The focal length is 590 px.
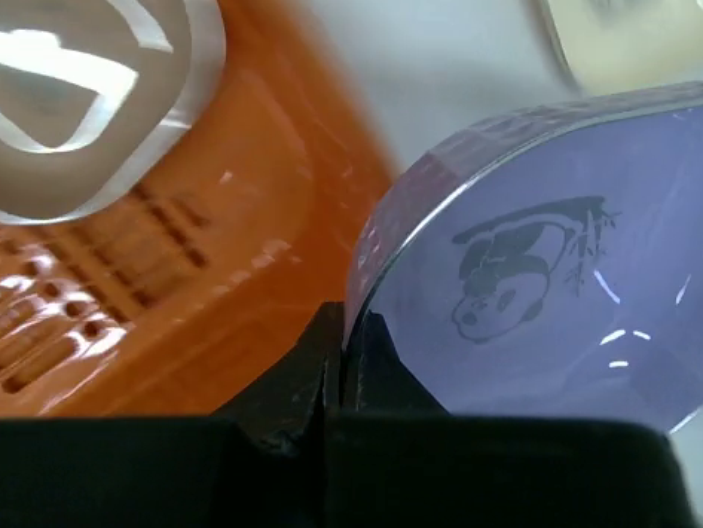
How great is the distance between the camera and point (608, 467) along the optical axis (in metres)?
0.032

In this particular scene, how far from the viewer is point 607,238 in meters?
0.182

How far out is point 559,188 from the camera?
0.534ft

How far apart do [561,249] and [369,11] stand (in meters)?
0.222

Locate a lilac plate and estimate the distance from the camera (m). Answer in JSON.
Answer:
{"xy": [599, 280], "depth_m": 0.191}

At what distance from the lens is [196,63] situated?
26.4 centimetres

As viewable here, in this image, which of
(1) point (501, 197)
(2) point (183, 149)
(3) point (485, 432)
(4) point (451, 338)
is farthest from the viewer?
(2) point (183, 149)

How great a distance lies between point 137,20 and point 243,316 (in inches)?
6.19

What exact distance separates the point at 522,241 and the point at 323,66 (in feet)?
0.683

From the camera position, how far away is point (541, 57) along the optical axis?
37.0 cm

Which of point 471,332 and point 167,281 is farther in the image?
point 167,281

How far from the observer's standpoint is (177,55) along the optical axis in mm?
264

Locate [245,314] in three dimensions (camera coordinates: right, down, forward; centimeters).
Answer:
(-5.8, 2.8, 32.7)

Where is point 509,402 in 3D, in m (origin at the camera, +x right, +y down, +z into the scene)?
(0.054, 0.047, 0.199)

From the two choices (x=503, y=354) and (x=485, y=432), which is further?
(x=503, y=354)

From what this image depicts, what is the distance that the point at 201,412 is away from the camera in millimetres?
285

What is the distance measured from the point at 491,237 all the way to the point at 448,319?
0.029 m

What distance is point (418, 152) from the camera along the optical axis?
373 millimetres
